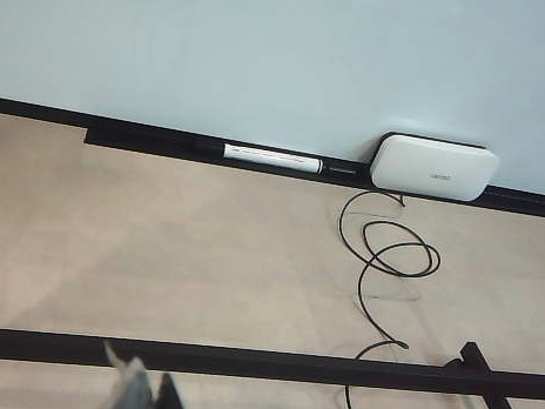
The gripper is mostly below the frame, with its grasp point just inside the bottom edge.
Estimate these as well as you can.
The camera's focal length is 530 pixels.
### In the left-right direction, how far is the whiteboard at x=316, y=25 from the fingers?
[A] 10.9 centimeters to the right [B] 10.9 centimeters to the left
[A] 10.9 centimeters to the right

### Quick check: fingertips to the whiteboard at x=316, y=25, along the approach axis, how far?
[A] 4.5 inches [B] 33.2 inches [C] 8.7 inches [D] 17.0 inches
[D] 17.0 inches

